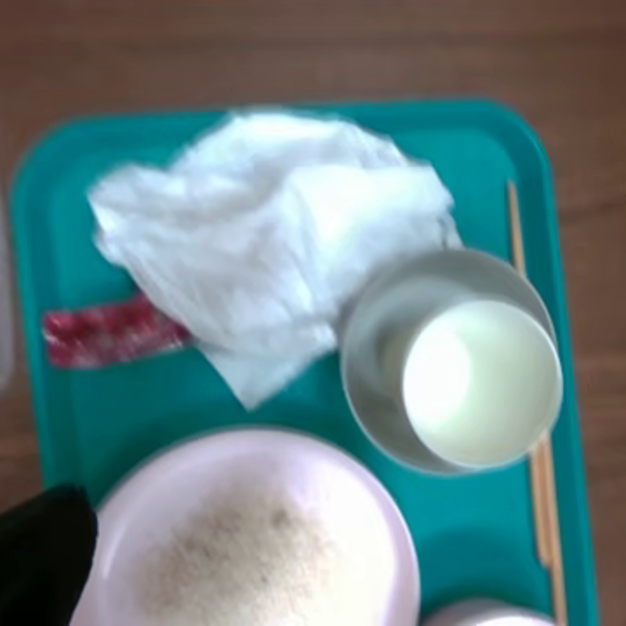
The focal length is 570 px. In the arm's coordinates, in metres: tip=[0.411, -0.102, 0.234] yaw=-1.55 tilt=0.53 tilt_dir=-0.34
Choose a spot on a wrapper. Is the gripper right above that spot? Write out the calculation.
Wrapper: at (115, 331)
Spot straight below the gripper: (282, 385)
Error right in the picture: about -0.088 m
Error up in the picture: about 0.030 m
Picture right, in the arm's axes = (cos(yaw), sin(yaw)) = (cos(-1.55), sin(-1.55)) = (0.021, -1.000)
Picture up, in the arm's axes = (-sin(yaw), cos(yaw)) = (1.000, 0.021)
Move = error right * picture right + error up * picture up = -0.088 * (0.021, -1.000) + 0.030 * (1.000, 0.021) = (0.028, 0.089) m
New position = tip + move = (0.411, -0.102) + (0.028, 0.089) = (0.439, -0.013) m
Length of the move = sqrt(0.028^2 + 0.089^2) = 0.093 m
Lined up (within 0.02 m)? 0.093 >= 0.02, so no
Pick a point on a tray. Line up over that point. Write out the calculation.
Tray: at (479, 148)
Spot straight below the gripper: (282, 385)
Error right in the picture: about 0.115 m
Error up in the picture: about 0.145 m
Picture right, in the arm's axes = (cos(yaw), sin(yaw)) = (cos(-1.55), sin(-1.55)) = (0.021, -1.000)
Picture up, in the arm's axes = (-sin(yaw), cos(yaw)) = (1.000, 0.021)
Move = error right * picture right + error up * picture up = 0.115 * (0.021, -1.000) + 0.145 * (1.000, 0.021) = (0.147, -0.112) m
New position = tip + move = (0.411, -0.102) + (0.147, -0.112) = (0.558, -0.214) m
Length of the move = sqrt(0.147^2 + (-0.112)^2) = 0.185 m
Lined up already (within 0.02 m)? 0.185 >= 0.02, so no
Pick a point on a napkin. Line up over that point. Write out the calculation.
Napkin: at (265, 244)
Spot straight below the gripper: (282, 385)
Error right in the picture: about -0.012 m
Error up in the picture: about 0.079 m
Picture right, in the arm's axes = (cos(yaw), sin(yaw)) = (cos(-1.55), sin(-1.55)) = (0.021, -1.000)
Picture up, in the arm's axes = (-sin(yaw), cos(yaw)) = (1.000, 0.021)
Move = error right * picture right + error up * picture up = -0.012 * (0.021, -1.000) + 0.079 * (1.000, 0.021) = (0.079, 0.014) m
New position = tip + move = (0.411, -0.102) + (0.079, 0.014) = (0.490, -0.088) m
Length of the move = sqrt(0.079^2 + 0.014^2) = 0.080 m
Lined up already (within 0.02 m)? 0.080 >= 0.02, so no
